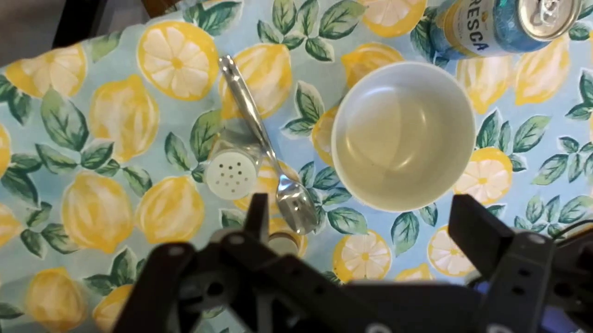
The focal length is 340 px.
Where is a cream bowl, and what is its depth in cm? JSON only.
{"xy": [402, 139], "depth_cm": 37.9}
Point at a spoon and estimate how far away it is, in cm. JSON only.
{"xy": [250, 106], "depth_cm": 35.1}
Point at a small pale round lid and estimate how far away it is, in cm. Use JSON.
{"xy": [283, 243], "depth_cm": 38.8}
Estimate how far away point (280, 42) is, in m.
0.35
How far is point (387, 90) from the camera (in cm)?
35.8
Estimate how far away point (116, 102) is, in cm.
33.5
